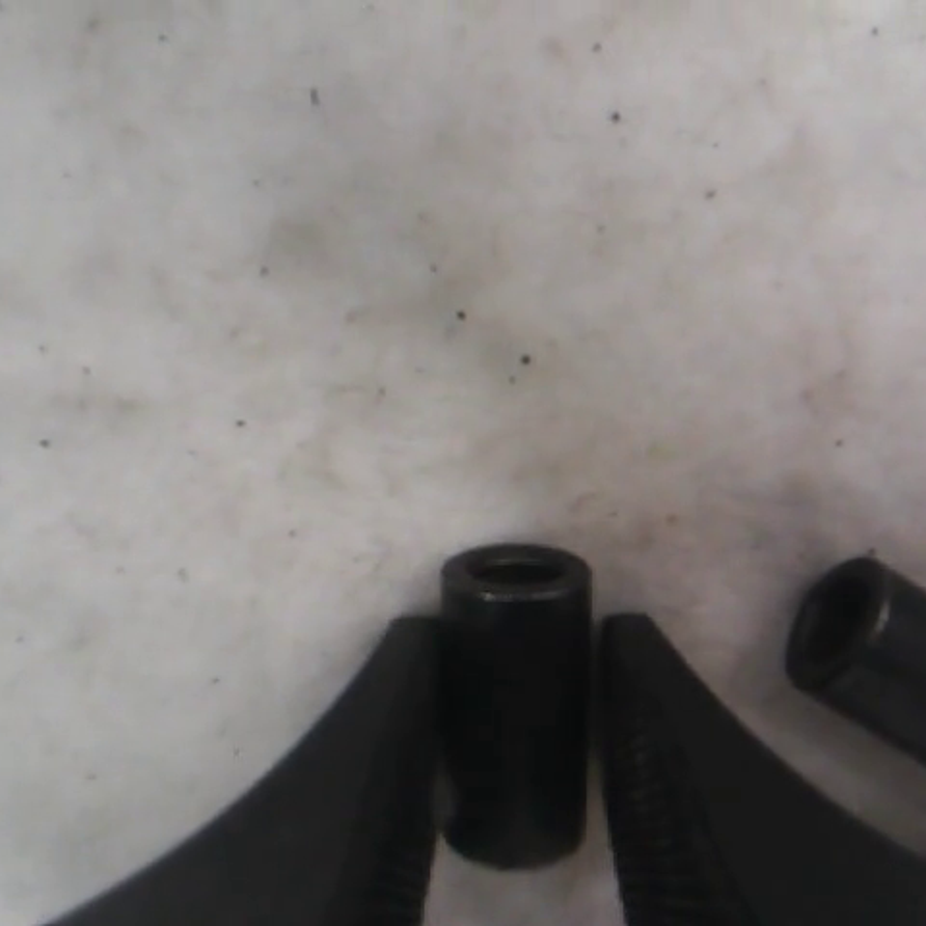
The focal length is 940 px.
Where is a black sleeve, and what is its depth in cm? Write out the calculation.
Location: (516, 703)
Endpoints: (516, 544), (516, 869)
Apparent span = 869 - 544 = 325 px
Physical span ≈ 3.7 cm
Depth = focal length * physical span / apparent span = 940 * 3.7 / 325 = 10.7 cm
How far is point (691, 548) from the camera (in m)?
0.117
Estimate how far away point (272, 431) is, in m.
0.114
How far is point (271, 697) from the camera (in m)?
0.121
